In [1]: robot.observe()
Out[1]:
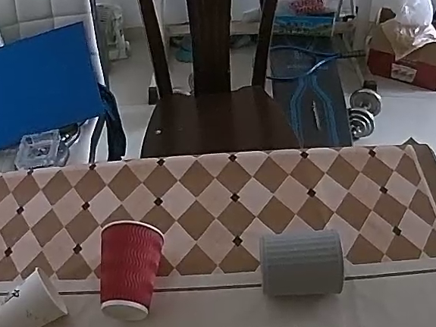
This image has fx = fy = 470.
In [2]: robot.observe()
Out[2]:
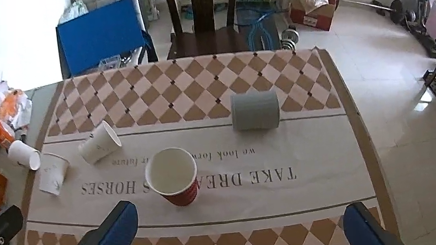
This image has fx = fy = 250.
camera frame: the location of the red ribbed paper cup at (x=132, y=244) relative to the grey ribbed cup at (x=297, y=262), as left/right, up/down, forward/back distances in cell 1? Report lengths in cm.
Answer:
21.2cm to the left, 2.0cm up, 0.8cm forward.
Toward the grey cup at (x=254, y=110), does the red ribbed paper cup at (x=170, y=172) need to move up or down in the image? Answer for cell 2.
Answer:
Up.
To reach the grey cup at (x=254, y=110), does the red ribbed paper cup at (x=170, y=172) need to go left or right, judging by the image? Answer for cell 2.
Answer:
Right.
